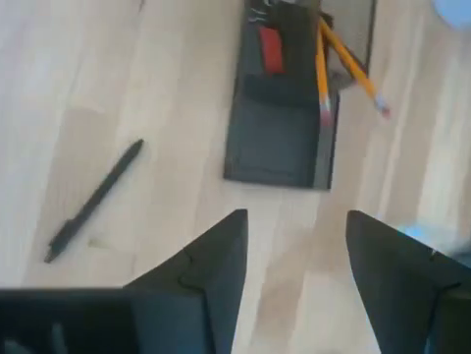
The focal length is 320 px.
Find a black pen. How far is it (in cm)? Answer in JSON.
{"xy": [72, 225], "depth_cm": 30.8}
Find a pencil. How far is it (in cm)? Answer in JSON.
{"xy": [332, 34], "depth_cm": 36.2}
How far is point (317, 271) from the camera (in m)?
0.378
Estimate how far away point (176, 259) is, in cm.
7.0
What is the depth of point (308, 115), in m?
0.369
